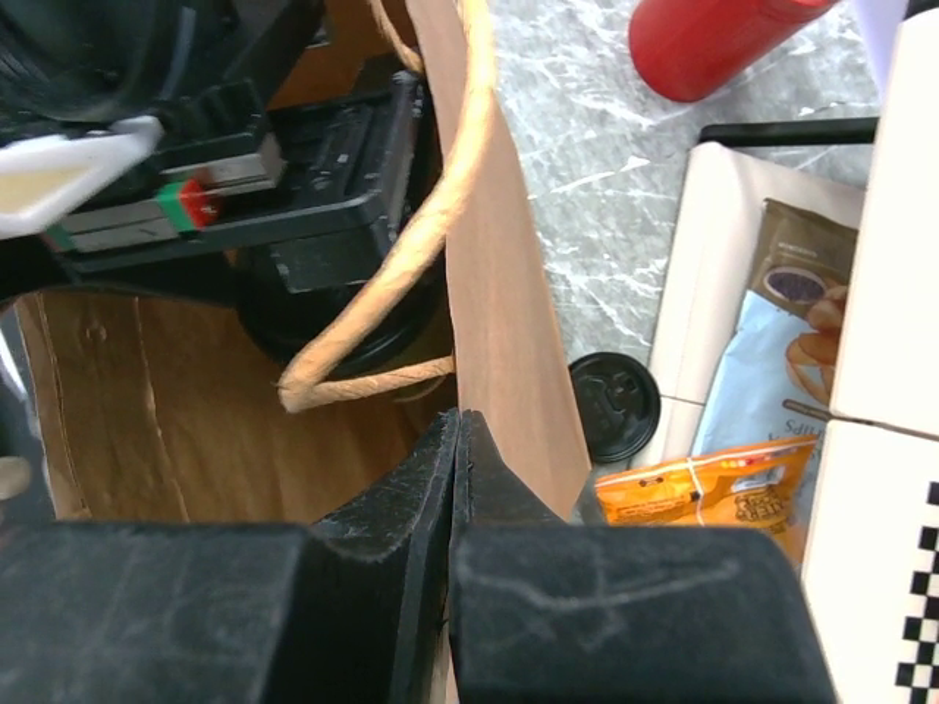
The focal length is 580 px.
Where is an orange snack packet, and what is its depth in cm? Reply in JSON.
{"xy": [741, 487], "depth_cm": 46.0}
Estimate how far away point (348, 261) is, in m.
0.111
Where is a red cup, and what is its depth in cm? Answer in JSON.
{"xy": [690, 44], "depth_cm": 45.8}
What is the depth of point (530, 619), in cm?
3.1
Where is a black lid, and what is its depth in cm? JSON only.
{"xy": [614, 389], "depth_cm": 48.7}
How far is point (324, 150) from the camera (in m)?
0.118
